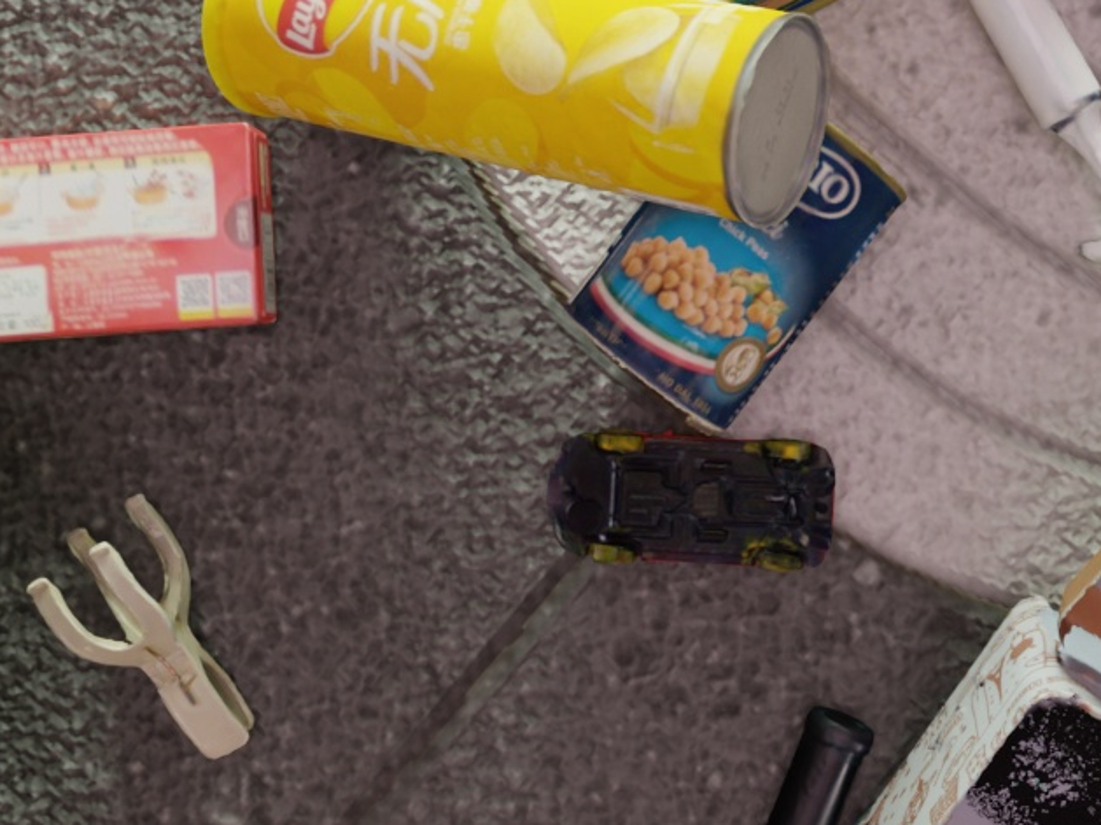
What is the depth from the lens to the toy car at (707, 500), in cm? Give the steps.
Edge pixels: (547, 491), (834, 505)
Actual span parallel to the image plane: about 10.6 cm
Span in pixels = sqrt((834 - 547)^2 + (505 - 491)^2) = 287 px
Focal length: about 1610 px
Depth = focal length * actual span / span in pixels = 1610 * 10.6 / 287 = 59.5 cm
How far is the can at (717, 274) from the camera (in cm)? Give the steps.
Edge pixels: (832, 124), (637, 379)
Actual span parallel to the image plane: about 11.5 cm
Span in pixels = sqrt((832 - 637)^2 + (379 - 124)^2) = 321 px
Depth = focal length * actual span / span in pixels = 1610 * 11.5 / 321 = 57.7 cm
